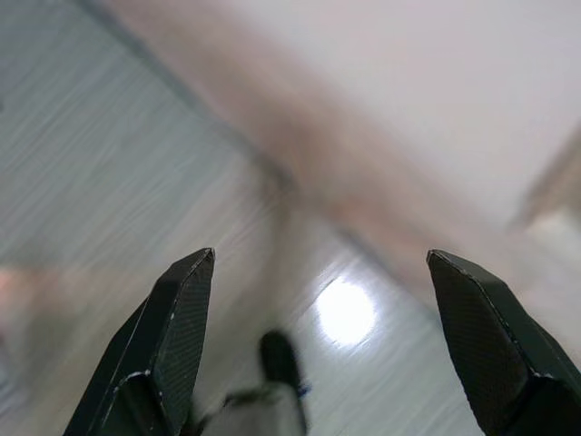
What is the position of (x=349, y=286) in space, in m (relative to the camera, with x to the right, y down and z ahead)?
(0.099, 0.125, 0.624)

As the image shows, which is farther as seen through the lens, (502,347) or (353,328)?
(353,328)

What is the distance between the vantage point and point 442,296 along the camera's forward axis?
4.08 inches

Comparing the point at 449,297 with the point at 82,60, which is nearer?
the point at 449,297

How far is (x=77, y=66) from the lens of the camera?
0.828 m

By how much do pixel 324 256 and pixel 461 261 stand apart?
0.537 m

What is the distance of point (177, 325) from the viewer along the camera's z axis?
7.8 cm

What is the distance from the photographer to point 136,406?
65 millimetres

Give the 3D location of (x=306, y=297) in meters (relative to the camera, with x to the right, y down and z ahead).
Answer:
(0.025, 0.145, 0.629)

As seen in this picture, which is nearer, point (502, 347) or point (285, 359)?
point (502, 347)

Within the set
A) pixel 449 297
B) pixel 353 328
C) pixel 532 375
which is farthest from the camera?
pixel 353 328

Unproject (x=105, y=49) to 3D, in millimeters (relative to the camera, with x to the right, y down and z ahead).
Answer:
(-421, -369, 823)

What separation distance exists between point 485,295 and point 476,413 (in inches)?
1.14

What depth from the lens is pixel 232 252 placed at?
0.654 m

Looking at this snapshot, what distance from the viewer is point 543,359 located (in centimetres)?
6.6

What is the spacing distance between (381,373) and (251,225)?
0.331 meters

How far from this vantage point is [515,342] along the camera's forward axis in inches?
2.72

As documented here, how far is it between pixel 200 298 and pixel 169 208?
0.634 m

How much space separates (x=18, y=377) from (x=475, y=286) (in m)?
0.864

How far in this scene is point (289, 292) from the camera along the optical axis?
24.91 inches

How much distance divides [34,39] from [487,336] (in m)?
1.085

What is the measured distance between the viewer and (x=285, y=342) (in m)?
0.622

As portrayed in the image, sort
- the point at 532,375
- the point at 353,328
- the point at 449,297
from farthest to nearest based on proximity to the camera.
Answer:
the point at 353,328, the point at 449,297, the point at 532,375
